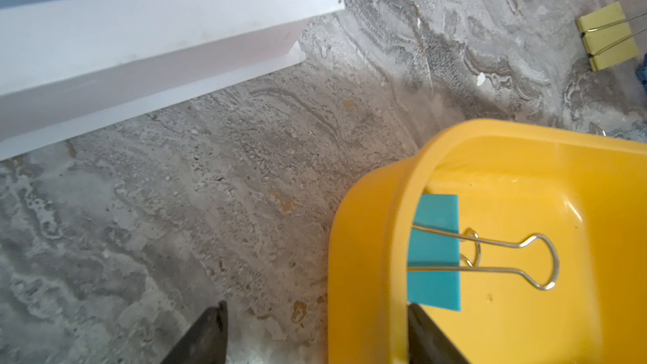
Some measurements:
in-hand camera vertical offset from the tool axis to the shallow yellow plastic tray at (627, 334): Down 102 mm.
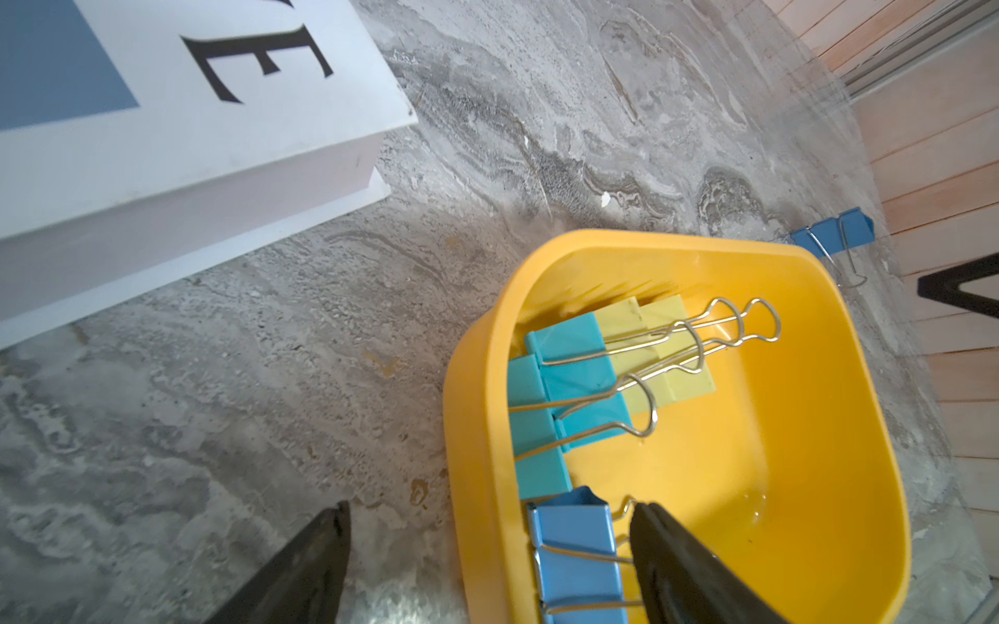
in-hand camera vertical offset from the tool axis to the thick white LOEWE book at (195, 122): Up 89 mm.
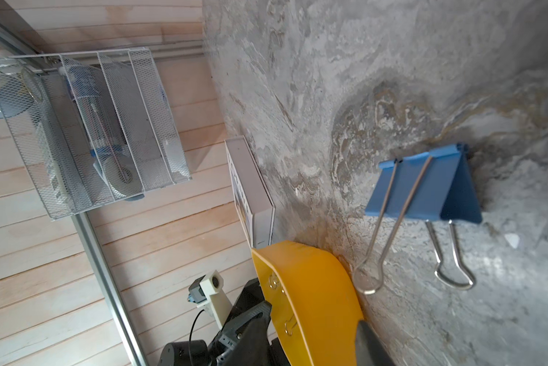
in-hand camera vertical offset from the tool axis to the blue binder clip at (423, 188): Up 40 mm.
